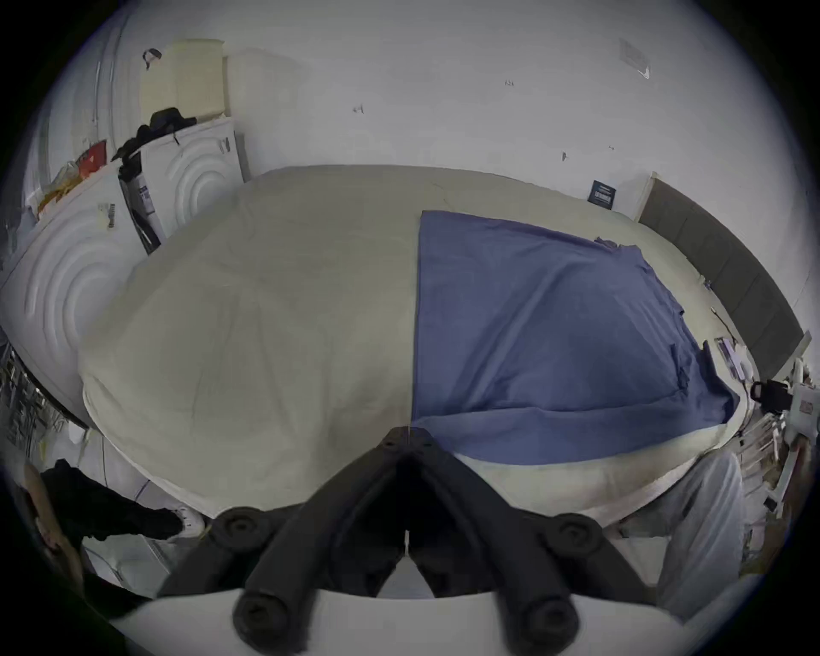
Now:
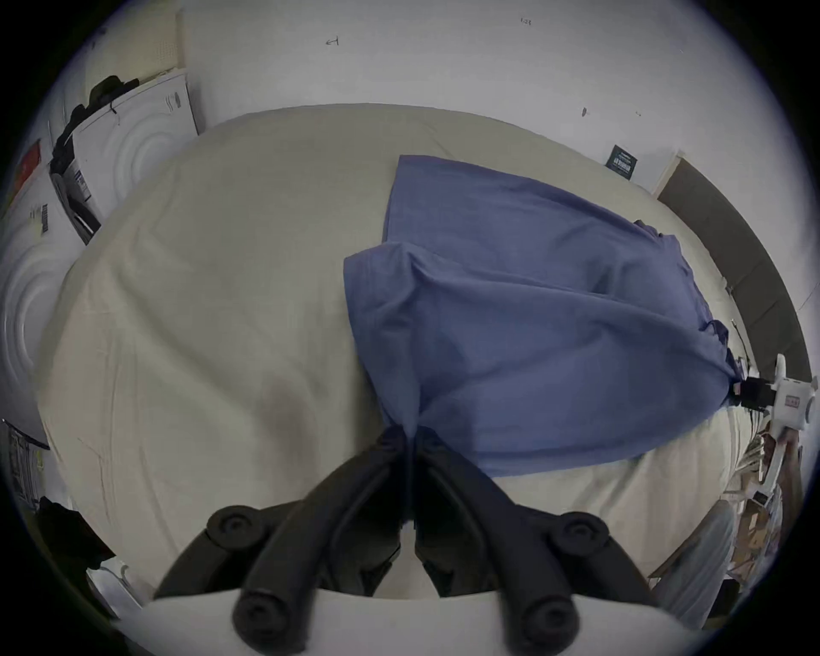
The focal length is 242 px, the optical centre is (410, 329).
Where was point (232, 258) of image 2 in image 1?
[330, 263]
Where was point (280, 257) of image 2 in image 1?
[362, 263]
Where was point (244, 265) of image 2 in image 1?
[340, 266]
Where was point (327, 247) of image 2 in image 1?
[388, 260]
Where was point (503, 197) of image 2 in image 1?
[485, 233]
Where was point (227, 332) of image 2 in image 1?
[337, 294]
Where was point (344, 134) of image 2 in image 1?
[379, 193]
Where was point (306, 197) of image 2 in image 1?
[368, 234]
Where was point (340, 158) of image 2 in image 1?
[382, 212]
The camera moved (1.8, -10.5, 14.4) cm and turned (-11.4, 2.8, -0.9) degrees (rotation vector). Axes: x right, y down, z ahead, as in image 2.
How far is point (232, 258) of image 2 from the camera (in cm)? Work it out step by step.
In image 1: (330, 263)
Lens distortion: too large to triangulate
Estimated depth ≈ 16.4 cm
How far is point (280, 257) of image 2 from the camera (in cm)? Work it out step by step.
In image 1: (362, 263)
Lens distortion: too large to triangulate
Estimated depth ≈ 16.8 cm
